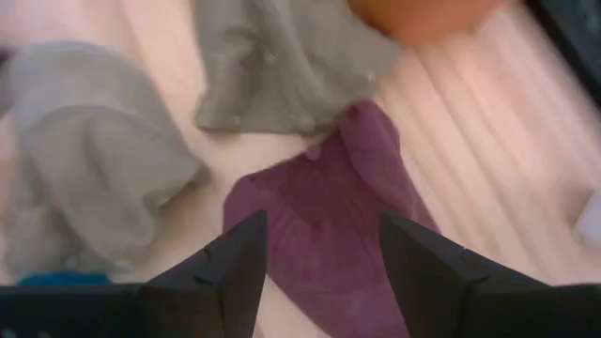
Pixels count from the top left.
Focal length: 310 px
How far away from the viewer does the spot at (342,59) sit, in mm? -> About 266 mm
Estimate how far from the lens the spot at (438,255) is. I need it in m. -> About 0.071 m
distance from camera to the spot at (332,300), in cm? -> About 25.3 cm
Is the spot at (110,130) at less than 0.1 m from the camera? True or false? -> False
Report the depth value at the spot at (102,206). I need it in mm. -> About 242 mm
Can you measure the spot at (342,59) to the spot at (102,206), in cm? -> About 23.3 cm
